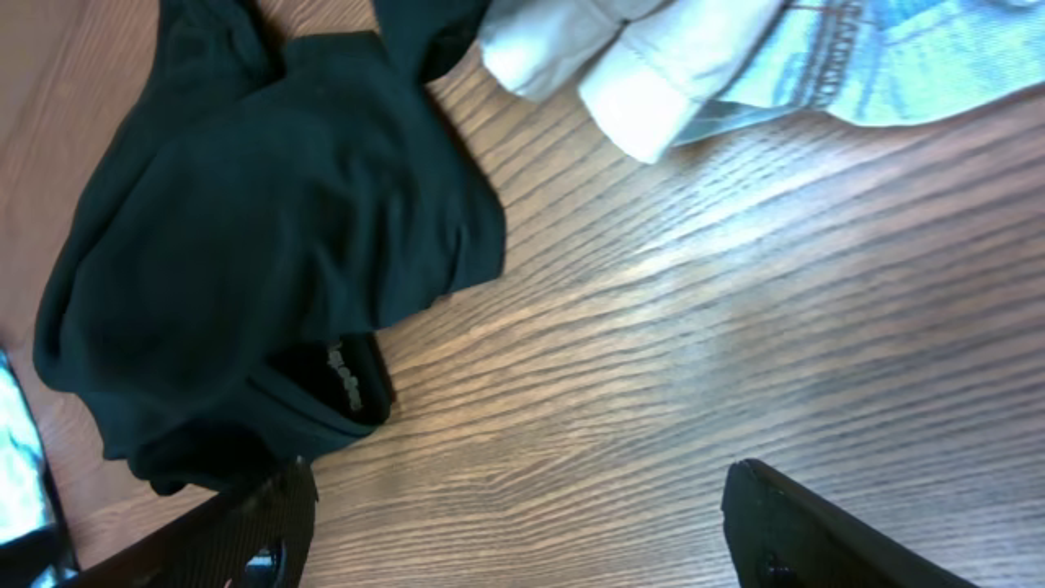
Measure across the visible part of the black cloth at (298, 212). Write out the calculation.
True size ≈ 27.2 cm
Edge pixels: (189, 483), (372, 33)
Size in pixels = √((372 - 189)² + (483 - 33)²) = 486 px
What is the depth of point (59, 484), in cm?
57.1
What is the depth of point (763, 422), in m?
0.205
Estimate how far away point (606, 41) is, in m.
0.164
